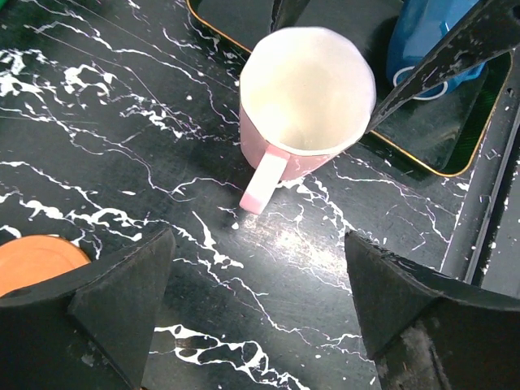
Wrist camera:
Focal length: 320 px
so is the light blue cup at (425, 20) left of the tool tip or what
no
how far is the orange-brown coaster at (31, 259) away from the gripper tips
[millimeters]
202 mm
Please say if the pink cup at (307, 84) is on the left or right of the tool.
right
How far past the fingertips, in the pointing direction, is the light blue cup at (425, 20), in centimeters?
20.6 cm
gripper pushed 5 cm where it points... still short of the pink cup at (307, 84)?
yes
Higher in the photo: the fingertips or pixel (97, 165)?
pixel (97, 165)
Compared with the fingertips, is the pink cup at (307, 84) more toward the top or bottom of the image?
top
